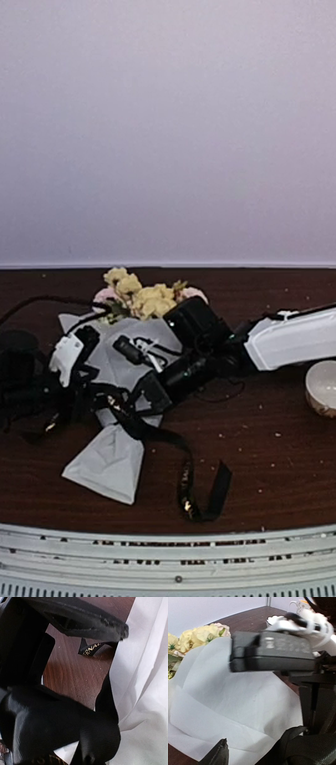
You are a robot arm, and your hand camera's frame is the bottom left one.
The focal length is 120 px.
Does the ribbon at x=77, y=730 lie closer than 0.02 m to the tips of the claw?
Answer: No
